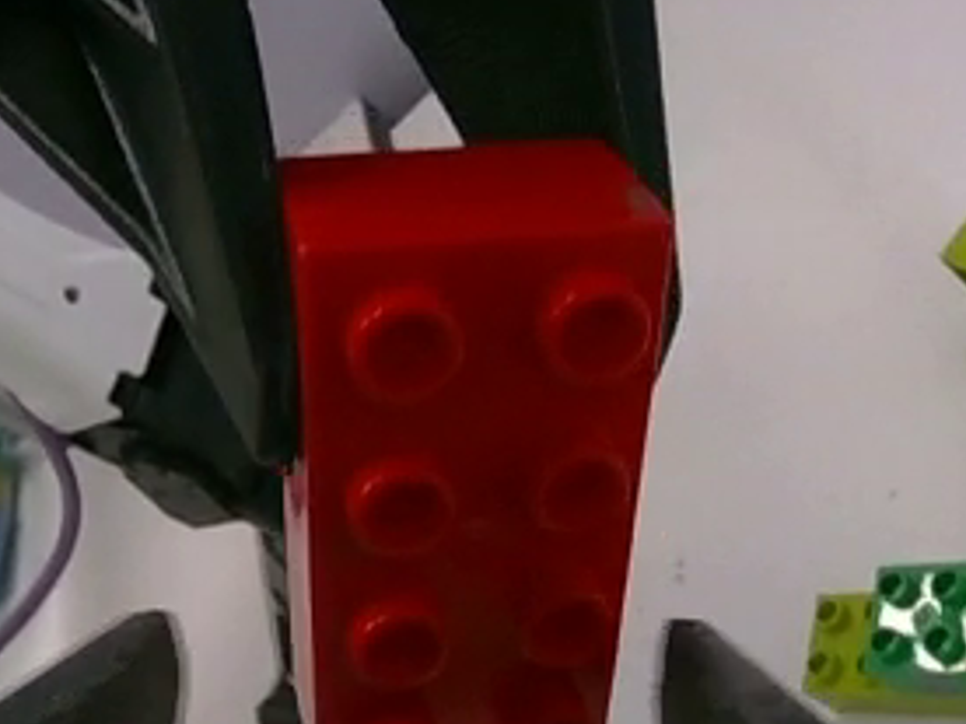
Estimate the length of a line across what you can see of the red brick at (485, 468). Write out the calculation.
Actual size ≈ 2.9 cm
Endpoints: (307, 478), (642, 460)
Size in the image = sqrt((642 - 307)^2 + (478 - 460)^2) = 335 px
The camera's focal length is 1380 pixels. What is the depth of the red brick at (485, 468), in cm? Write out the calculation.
Depth = focal length * actual size / size in the image = 1380 * 2.9 / 335 = 11.9 cm
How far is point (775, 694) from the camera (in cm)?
11.6
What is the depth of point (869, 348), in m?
0.467
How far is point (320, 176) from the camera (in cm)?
11.9
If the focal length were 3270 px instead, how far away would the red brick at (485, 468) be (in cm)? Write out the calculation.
Depth = focal length * actual size / size in the image = 3270 * 2.9 / 335 = 28.3 cm
